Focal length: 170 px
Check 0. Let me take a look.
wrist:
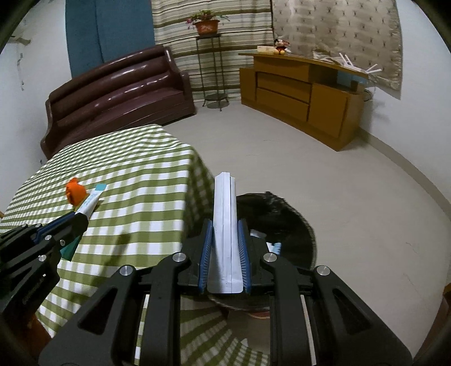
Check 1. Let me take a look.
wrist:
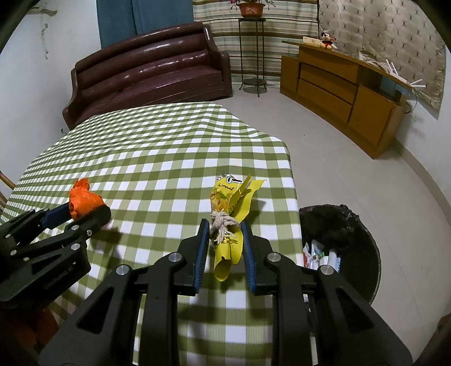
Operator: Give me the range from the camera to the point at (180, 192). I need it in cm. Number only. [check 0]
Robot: 21
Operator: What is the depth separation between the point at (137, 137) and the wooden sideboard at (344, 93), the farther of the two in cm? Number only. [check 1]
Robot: 70
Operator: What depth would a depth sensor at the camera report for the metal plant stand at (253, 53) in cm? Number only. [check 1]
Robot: 158
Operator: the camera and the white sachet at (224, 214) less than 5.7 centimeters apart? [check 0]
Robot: No.
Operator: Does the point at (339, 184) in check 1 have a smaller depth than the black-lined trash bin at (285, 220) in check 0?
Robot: No.
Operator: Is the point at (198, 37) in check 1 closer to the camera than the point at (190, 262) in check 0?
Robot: No.
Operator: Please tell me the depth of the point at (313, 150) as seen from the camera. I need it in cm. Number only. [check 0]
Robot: 120
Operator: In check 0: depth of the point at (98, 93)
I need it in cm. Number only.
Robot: 149
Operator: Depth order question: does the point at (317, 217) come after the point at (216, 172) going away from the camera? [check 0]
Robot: No.
